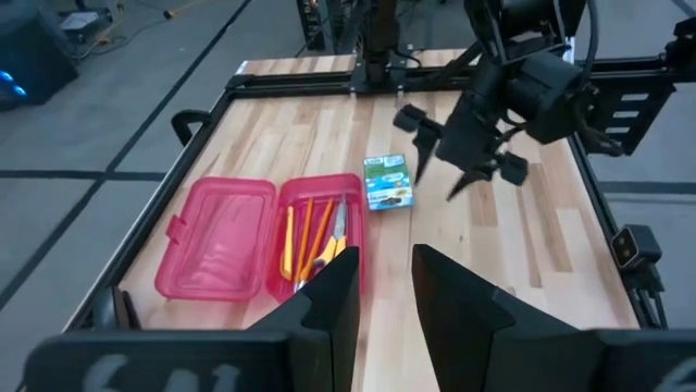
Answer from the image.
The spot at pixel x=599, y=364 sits 3.5 centimeters from the camera.
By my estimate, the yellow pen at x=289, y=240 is 55.1 centimeters from the camera.
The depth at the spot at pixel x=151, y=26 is 370.2 centimeters.
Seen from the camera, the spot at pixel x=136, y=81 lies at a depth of 290.7 centimeters.
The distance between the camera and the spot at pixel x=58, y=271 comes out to 167.9 centimeters.
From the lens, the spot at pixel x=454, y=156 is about 40.8 centimeters away.
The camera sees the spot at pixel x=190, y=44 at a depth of 326.5 centimeters.
